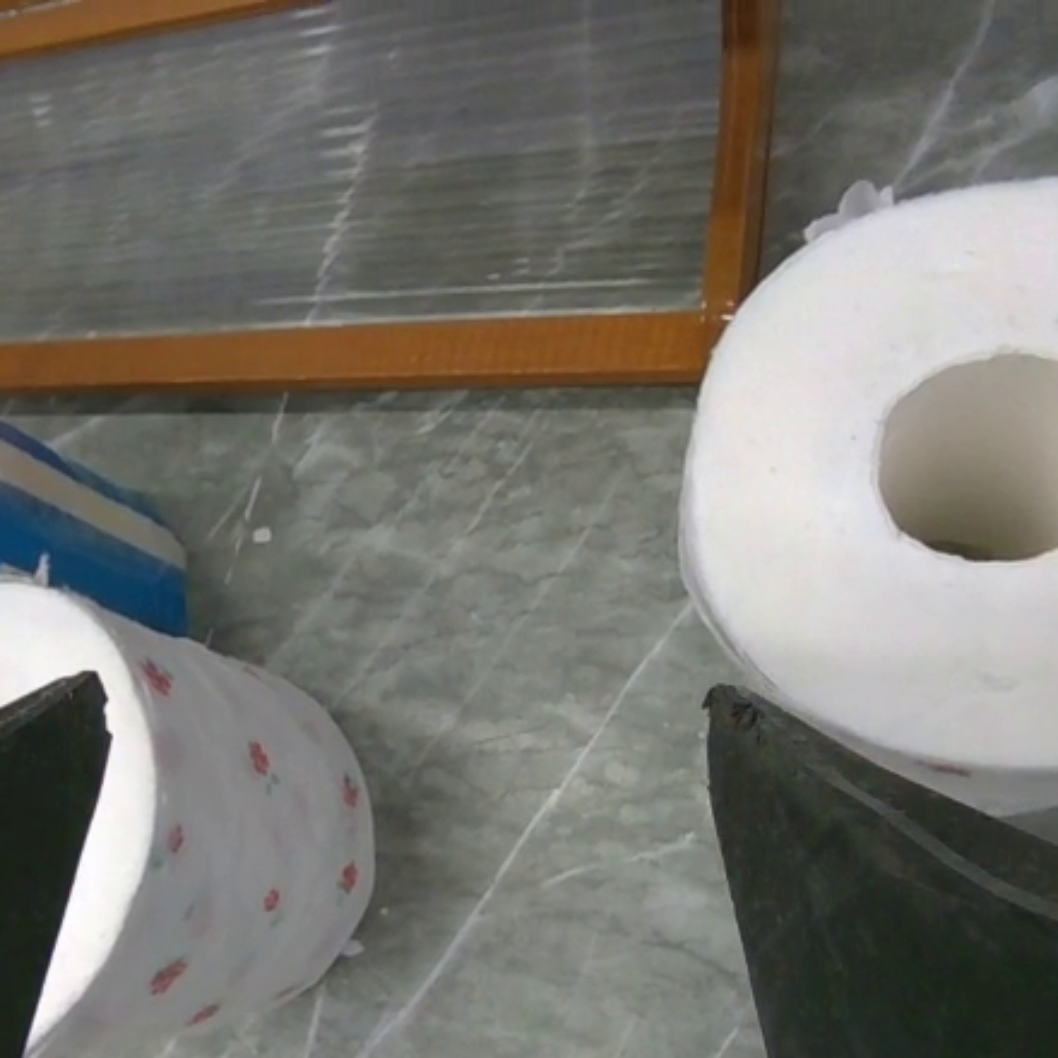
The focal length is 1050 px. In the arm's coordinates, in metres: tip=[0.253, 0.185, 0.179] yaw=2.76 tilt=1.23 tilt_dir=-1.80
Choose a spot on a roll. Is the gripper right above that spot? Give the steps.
Roll: at (1044, 482)
Going straight down, the gripper lands at: (648, 815)
Error right in the picture ≈ 0.097 m
Error up in the picture ≈ 0.049 m
Picture right, in the arm's axes = (cos(yaw), sin(yaw)) = (cos(2.76), sin(2.76)) = (-0.928, 0.372)
Picture up, in the arm's axes = (-sin(yaw), cos(yaw)) = (-0.372, -0.928)
Move = error right × picture right + error up × picture up = 0.097 × (-0.928, 0.372) + 0.049 × (-0.372, -0.928) = (-0.108, -0.009) m
New position = tip + move = (0.253, 0.185) + (-0.108, -0.009) = (0.145, 0.176) m
Length of the move = √((-0.108)² + (-0.009)²) = 0.108 m
Lined up (within 0.02 m)? 0.108 ≥ 0.02, so no
